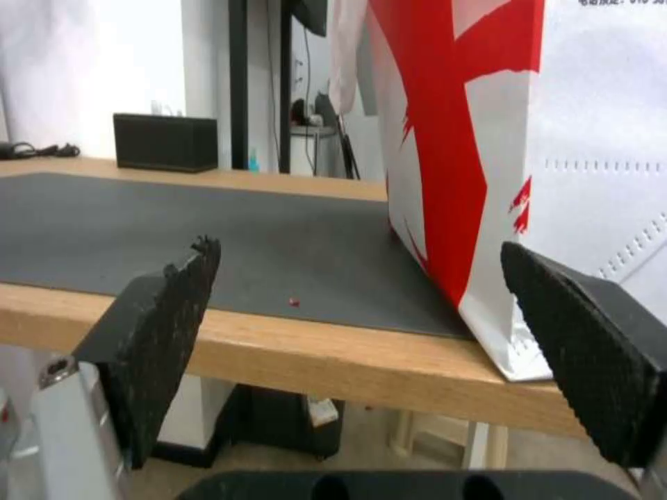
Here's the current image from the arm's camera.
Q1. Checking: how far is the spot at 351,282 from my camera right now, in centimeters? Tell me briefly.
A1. Estimated at 33.0 centimeters.

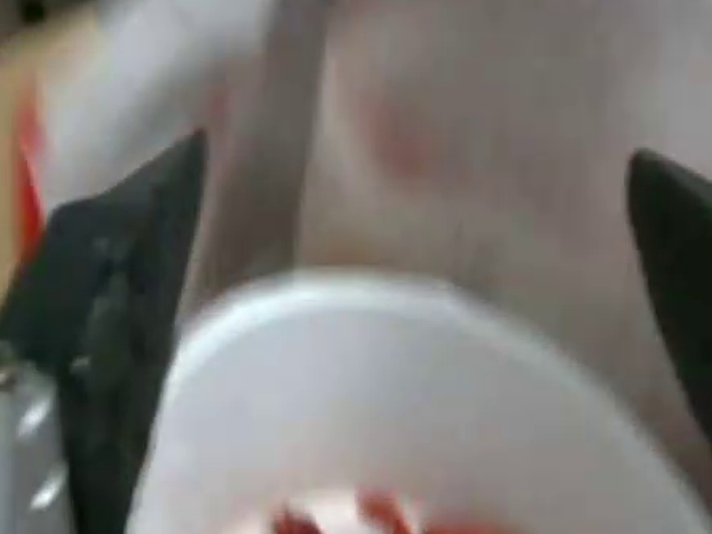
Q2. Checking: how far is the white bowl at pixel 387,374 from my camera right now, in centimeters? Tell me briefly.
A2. Estimated at 32.5 centimeters.

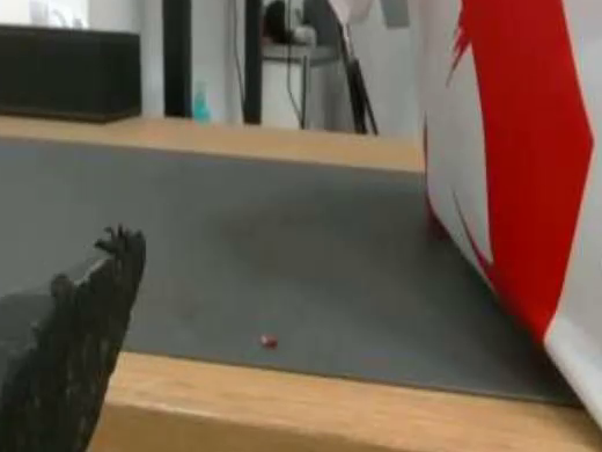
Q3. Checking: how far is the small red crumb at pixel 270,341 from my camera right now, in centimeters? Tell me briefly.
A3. Estimated at 28.8 centimeters.

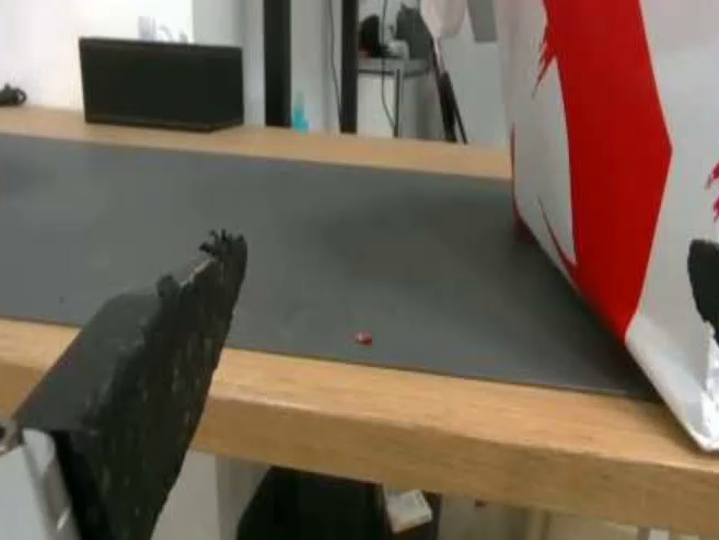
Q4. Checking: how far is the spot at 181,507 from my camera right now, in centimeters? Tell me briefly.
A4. Estimated at 117.3 centimeters.

